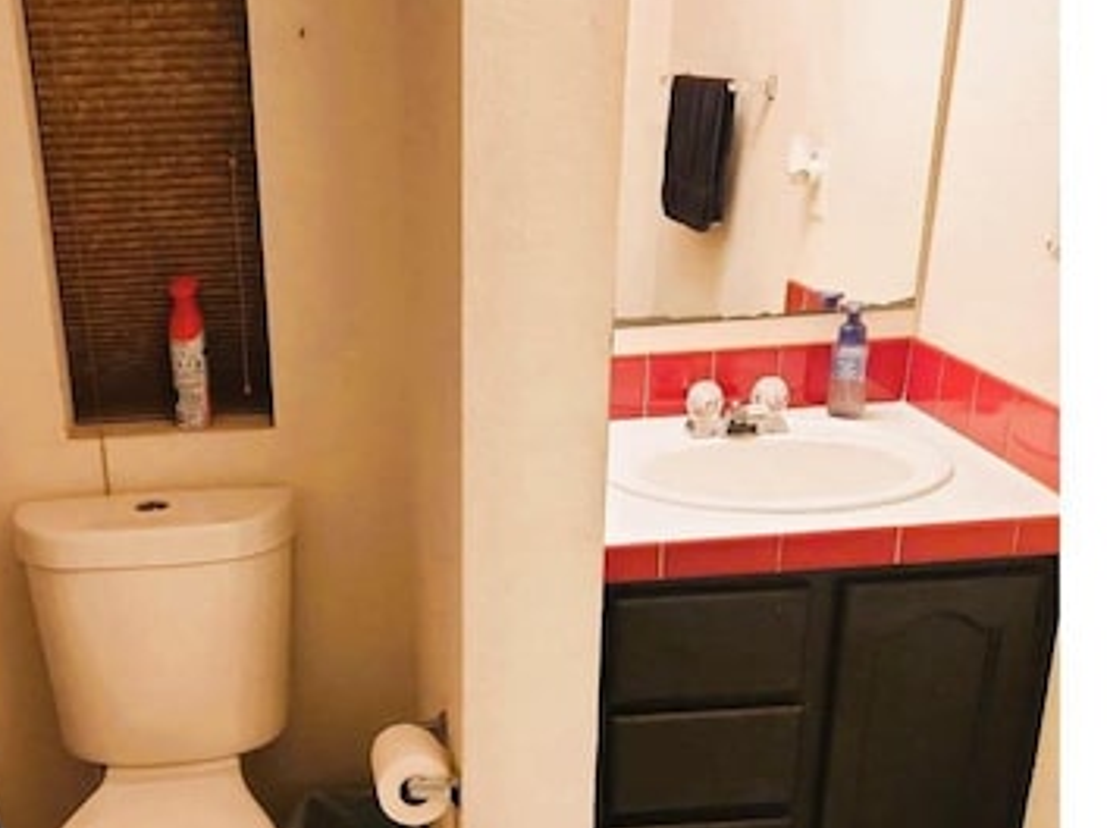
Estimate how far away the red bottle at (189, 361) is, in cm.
196.1
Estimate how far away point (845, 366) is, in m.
2.070
